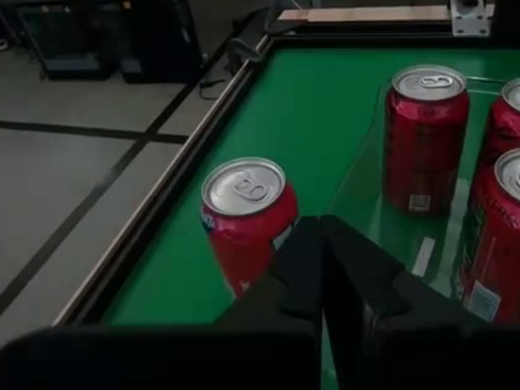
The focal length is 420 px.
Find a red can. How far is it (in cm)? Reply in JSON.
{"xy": [428, 100], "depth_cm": 30.7}
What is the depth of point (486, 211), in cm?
24.1
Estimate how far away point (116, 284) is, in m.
0.371
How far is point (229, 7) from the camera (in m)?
3.424
